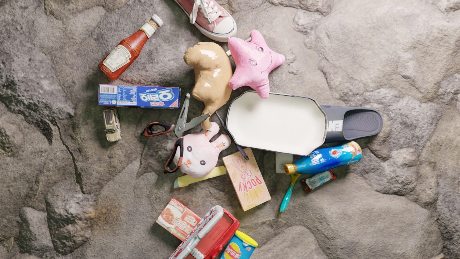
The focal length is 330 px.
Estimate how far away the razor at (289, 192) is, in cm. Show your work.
Edges: (297, 172), (280, 211)
Real size across the view ≈ 11.8 cm
Apparent size = √((297 − 280)² + (211 − 172)²) = 43 px
Distance from the camera = focal length × real size ÷ apparent size = 330 × 11.8 ÷ 43 = 90.6 cm
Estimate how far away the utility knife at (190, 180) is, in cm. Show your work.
Edges: (173, 184), (226, 169)
Real size across the view ≈ 15.0 cm
Apparent size = √((226 − 173)² + (184 − 169)²) = 55 px
Distance from the camera = focal length × real size ÷ apparent size = 330 × 15.0 ÷ 55 = 90.0 cm
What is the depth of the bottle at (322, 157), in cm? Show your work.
Edges: (284, 170), (361, 150)
Real size across the view ≈ 21.8 cm
Apparent size = √((361 − 284)² + (170 − 150)²) = 80 px
Distance from the camera = focal length × real size ÷ apparent size = 330 × 21.8 ÷ 80 = 89.9 cm
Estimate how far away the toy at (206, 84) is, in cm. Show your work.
Edges: (198, 42), (214, 112)
Real size across the view ≈ 18.8 cm
Apparent size = √((214 − 198)² + (112 − 42)²) = 72 px
Distance from the camera = focal length × real size ÷ apparent size = 330 × 18.8 ÷ 72 = 86.2 cm
